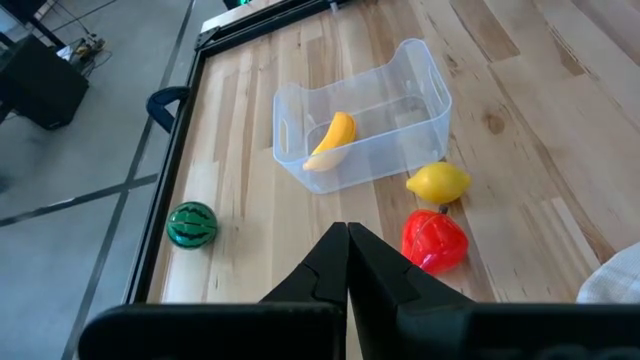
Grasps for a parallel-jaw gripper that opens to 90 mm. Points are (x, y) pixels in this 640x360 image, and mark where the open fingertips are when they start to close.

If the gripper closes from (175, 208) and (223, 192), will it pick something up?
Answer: No

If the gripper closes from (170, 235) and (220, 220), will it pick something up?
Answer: Yes

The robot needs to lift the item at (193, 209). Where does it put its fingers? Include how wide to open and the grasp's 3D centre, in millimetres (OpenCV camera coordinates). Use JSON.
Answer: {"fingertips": [[177, 258], [210, 199]], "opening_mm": 87, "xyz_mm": [-167, 58, 422]}

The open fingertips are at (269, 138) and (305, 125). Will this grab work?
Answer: Yes

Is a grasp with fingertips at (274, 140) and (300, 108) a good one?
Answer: No

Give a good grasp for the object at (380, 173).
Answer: [[412, 76], [436, 60]]

